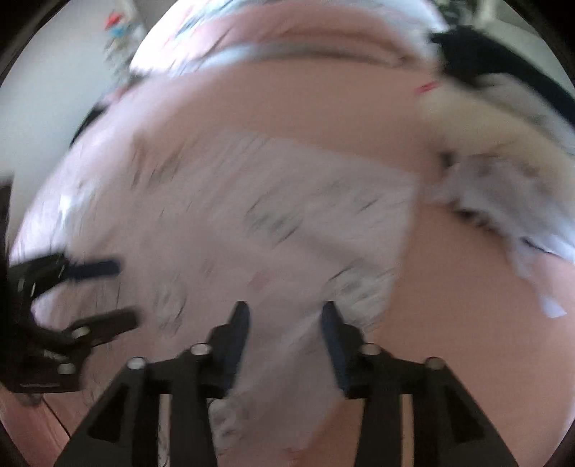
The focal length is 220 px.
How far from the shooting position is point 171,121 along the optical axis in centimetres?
28.3

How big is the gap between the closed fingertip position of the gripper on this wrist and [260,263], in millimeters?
39

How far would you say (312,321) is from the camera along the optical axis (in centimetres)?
13.5

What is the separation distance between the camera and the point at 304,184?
0.592ft

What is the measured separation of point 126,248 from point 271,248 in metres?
0.141

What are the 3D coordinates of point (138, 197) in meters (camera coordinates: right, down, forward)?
(-0.164, -0.054, 0.202)

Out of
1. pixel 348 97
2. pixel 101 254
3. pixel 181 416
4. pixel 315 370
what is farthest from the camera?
pixel 348 97

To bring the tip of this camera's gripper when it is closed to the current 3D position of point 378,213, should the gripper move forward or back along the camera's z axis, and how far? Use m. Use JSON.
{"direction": "forward", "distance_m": 0.030}

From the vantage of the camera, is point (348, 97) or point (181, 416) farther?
point (348, 97)

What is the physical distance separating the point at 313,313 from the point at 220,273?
0.071 meters

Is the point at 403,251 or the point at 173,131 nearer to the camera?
the point at 403,251

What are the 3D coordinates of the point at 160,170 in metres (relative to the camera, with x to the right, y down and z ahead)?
(-0.146, -0.088, 0.218)

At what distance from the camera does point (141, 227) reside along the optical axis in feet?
0.583

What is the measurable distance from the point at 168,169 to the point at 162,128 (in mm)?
136

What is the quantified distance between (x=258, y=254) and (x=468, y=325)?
0.548 feet

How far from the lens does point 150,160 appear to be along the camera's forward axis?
0.770ft

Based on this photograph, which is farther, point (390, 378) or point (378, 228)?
point (378, 228)

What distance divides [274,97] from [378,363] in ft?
1.040

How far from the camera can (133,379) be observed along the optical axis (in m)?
0.054

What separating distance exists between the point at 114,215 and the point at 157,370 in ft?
0.698

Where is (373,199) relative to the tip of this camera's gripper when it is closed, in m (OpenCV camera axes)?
(0.070, -0.073, 0.036)

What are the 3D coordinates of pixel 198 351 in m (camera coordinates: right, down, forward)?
(-0.034, 0.042, 0.075)

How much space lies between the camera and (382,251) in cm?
14.7

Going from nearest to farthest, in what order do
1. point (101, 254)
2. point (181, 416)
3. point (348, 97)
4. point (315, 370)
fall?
point (181, 416) → point (315, 370) → point (101, 254) → point (348, 97)

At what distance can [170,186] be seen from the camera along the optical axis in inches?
7.82

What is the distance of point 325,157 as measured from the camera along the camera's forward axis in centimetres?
19.1

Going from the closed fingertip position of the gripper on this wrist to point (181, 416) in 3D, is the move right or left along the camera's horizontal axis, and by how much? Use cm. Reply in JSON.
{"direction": "left", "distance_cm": 3.1}
